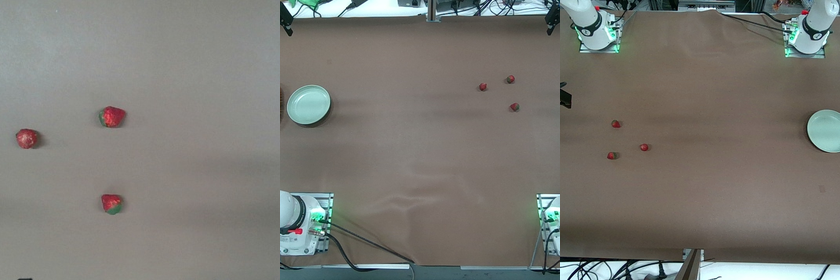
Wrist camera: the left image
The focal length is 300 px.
Question: How broad is the strawberries at pixel 27,138?
Answer: 0.034 meters

